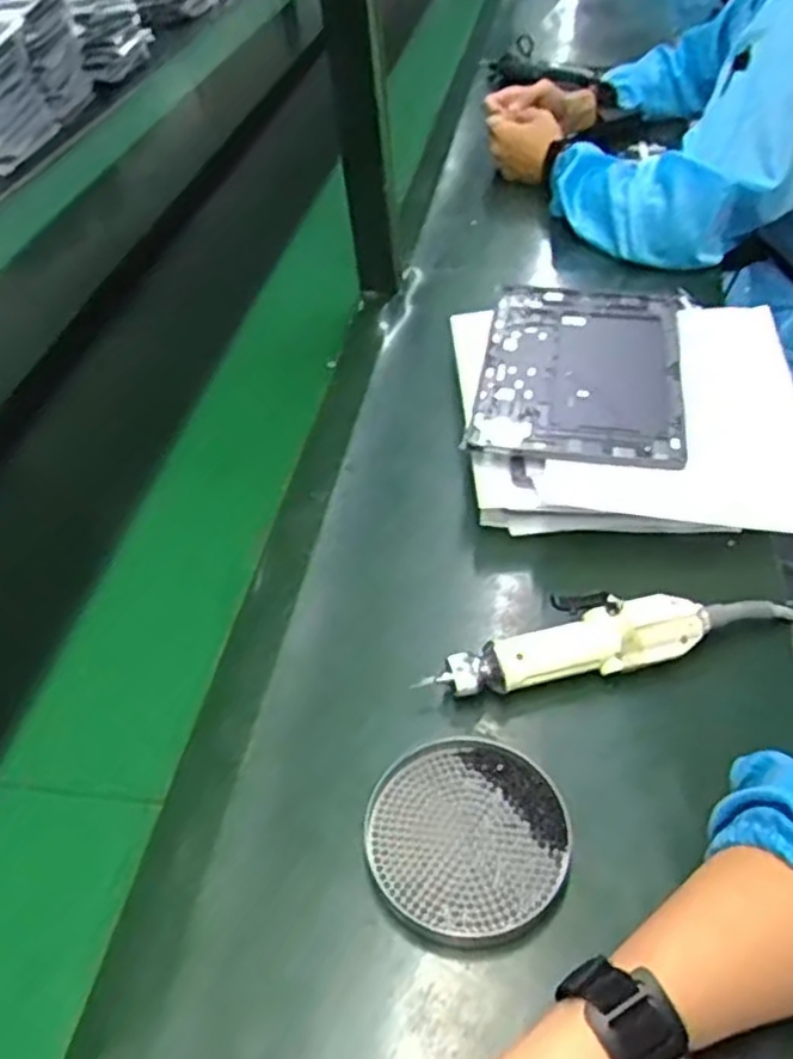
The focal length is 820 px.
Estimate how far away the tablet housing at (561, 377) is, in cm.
72.8
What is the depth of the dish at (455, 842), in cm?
47.8
